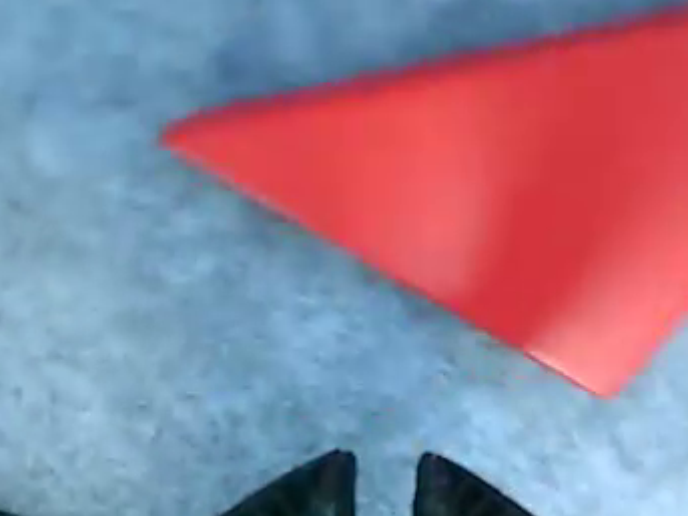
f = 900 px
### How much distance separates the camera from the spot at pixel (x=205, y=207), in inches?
Roughly 5.2 inches from the viewpoint.

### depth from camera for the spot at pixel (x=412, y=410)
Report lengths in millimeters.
Maybe 143 millimeters.

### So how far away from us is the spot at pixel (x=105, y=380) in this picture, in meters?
I'd say 0.150 meters.

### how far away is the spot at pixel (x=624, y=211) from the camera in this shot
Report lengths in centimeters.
Roughly 11.5 centimeters.

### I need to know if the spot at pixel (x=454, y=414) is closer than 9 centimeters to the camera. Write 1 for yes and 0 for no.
0

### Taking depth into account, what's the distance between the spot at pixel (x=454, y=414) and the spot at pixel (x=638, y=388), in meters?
Somewhere around 0.029 meters.

